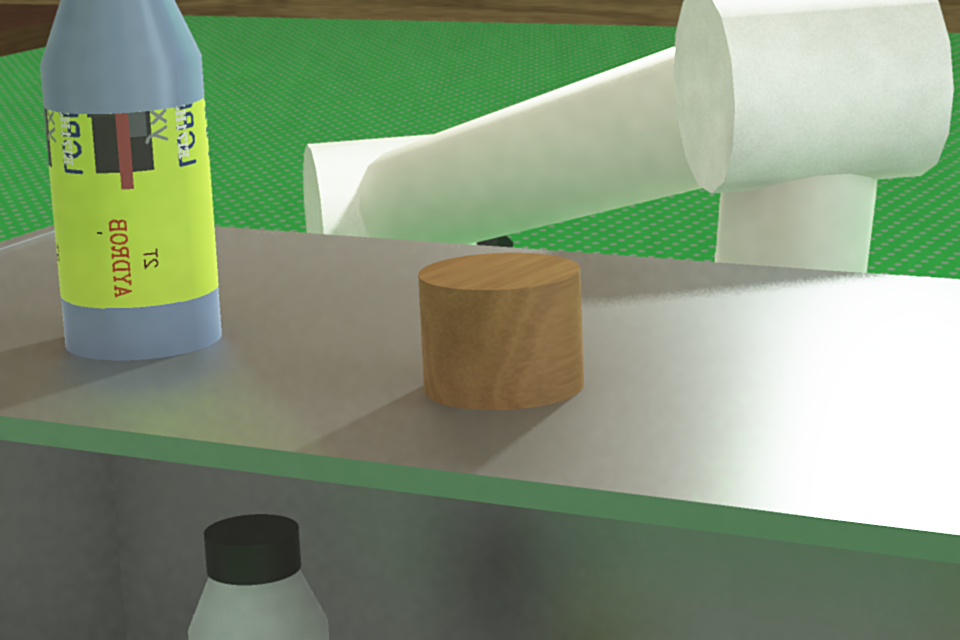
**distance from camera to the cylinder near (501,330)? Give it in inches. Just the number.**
22.9

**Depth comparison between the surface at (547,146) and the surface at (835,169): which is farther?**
surface at (547,146)

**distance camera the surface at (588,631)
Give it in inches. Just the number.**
30.9

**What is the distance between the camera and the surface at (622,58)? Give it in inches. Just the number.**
150.2

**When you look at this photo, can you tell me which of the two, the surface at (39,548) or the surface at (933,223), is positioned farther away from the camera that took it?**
surface at (933,223)

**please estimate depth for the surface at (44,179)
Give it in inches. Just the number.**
117.0

